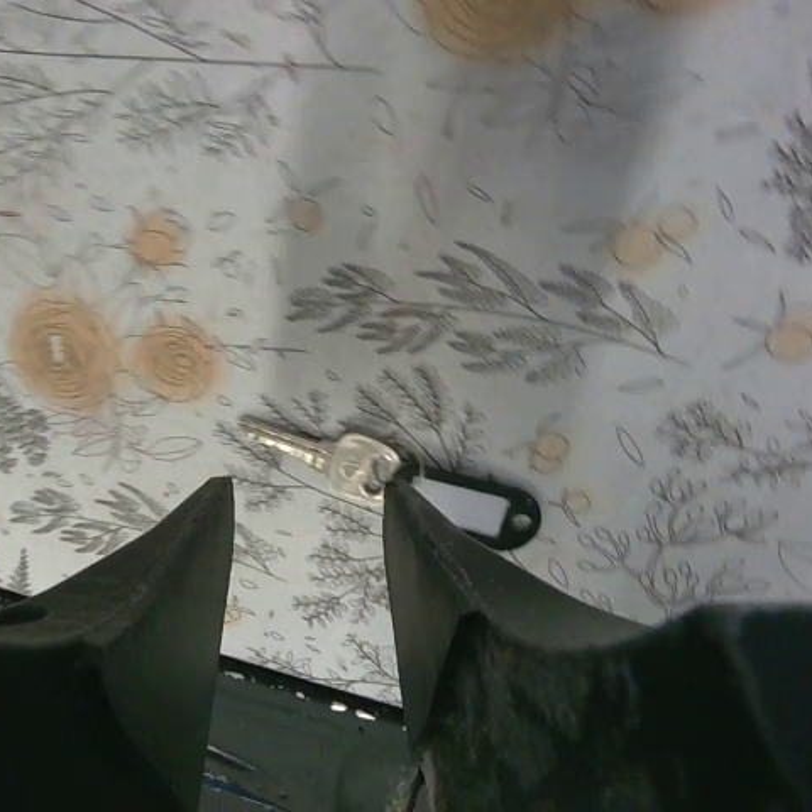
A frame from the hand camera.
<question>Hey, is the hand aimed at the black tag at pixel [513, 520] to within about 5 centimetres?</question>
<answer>No.</answer>
